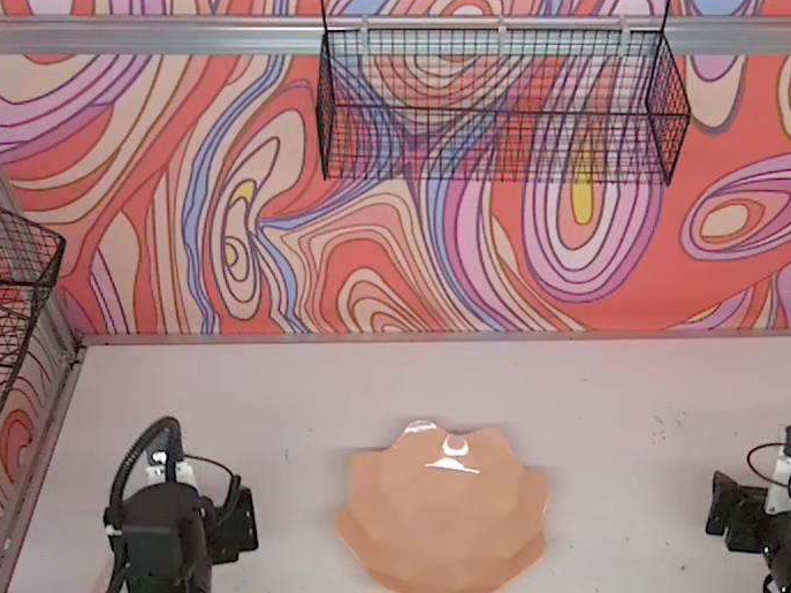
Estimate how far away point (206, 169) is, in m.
1.07
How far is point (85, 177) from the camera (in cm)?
106.8
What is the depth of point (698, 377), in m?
1.21
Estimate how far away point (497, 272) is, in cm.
120.4
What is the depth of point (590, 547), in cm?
101.4
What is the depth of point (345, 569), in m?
0.97
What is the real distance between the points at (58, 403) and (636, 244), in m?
0.85
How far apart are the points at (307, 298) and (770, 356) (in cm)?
69.3
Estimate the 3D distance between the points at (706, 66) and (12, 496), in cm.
102.1
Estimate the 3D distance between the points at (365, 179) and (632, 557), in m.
0.58
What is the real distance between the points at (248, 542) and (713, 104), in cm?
74.0
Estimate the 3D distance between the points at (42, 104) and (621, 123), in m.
0.69
